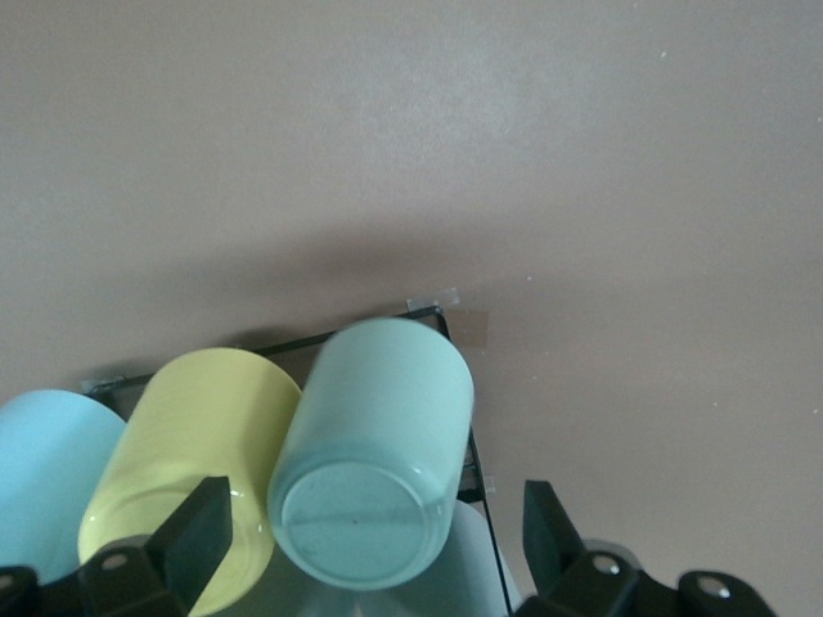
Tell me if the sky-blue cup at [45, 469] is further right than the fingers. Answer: No
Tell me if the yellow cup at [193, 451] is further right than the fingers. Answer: No
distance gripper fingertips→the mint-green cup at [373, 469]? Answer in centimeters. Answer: 1.5 cm
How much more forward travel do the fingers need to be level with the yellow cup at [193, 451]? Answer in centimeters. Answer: 0.6 cm
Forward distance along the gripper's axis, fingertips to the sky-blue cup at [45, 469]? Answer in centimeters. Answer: 2.4 cm
